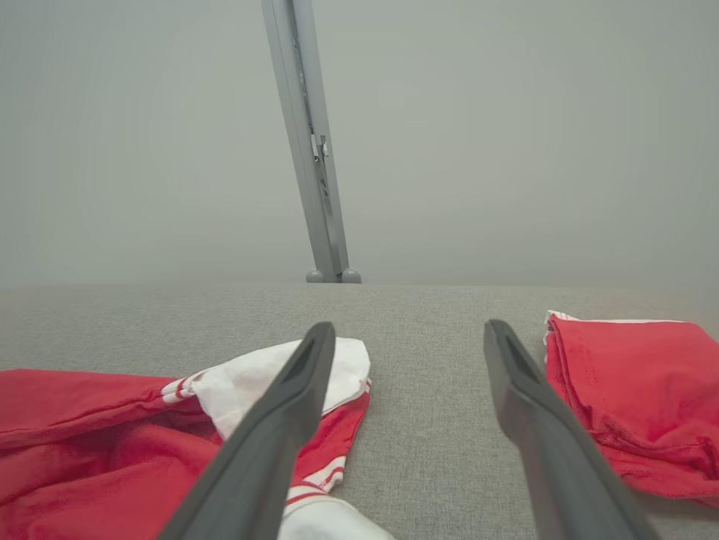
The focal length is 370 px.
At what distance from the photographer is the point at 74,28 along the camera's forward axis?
2.246ft

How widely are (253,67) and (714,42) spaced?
0.682m

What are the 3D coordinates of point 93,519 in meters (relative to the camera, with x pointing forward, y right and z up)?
(0.204, -0.146, -0.136)

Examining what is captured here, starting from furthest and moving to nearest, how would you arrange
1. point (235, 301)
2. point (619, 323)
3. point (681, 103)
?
point (681, 103) > point (235, 301) > point (619, 323)

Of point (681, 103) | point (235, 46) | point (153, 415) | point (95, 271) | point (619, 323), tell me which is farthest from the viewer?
point (95, 271)

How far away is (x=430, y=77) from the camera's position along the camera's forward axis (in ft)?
1.932

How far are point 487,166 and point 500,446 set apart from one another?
50.5 centimetres

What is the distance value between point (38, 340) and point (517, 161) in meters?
0.682

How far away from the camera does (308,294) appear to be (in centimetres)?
45.8

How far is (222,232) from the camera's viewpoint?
2.657 feet

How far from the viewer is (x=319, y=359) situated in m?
0.089

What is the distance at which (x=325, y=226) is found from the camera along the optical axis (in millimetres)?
752

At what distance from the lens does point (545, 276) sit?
26.81 inches

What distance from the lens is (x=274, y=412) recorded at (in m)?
0.074

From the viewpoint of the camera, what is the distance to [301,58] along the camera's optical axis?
0.631 m

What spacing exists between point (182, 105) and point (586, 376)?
750mm

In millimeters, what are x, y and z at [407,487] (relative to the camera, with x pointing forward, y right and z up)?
(214, 28, -133)

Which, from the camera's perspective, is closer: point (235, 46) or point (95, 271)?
point (235, 46)

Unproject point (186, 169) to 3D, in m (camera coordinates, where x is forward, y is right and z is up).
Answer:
(0.759, -0.325, 0.188)

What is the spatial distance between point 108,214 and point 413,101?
68.4 cm

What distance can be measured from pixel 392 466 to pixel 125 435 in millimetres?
172

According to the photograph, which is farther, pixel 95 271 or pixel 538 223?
pixel 95 271

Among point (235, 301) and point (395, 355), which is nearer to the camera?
point (395, 355)
